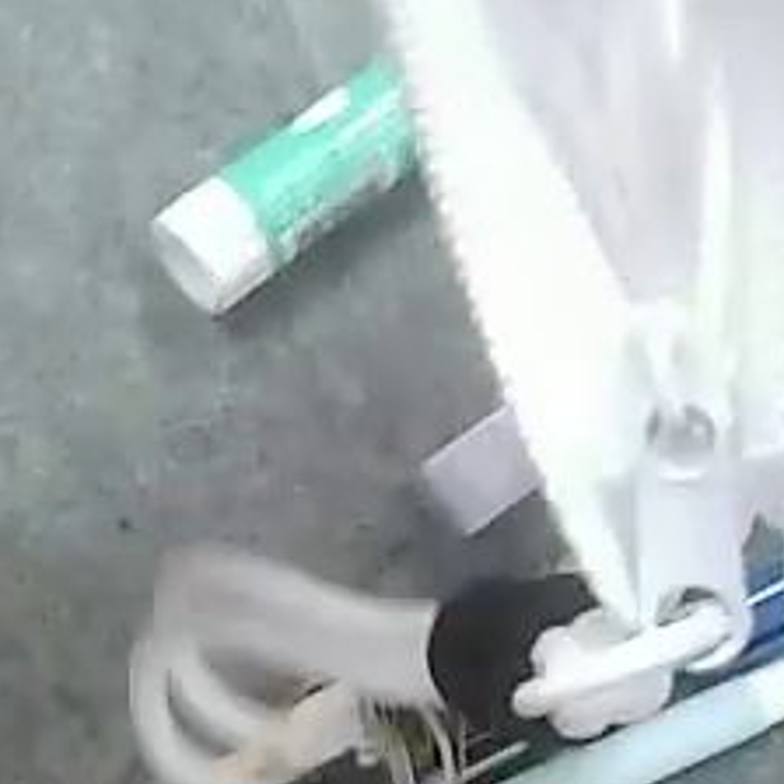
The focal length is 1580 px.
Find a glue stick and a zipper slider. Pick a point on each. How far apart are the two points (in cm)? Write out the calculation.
Glue stick: at (285, 183), depth ~ 28.1 cm
Zipper slider: at (659, 491), depth ~ 13.8 cm
Difference in the image plane ~ 8.4 cm
Depth difference = 28.1 - 13.8 = 14.3 cm
Straight-line distance = sqrt(difference in the image plane**2 + depth difference**2) = sqrt(8.4**2 + 14.3**2) = 16.6 cm
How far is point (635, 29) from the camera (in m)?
0.126
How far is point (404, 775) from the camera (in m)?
0.296
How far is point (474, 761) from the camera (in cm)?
30.2
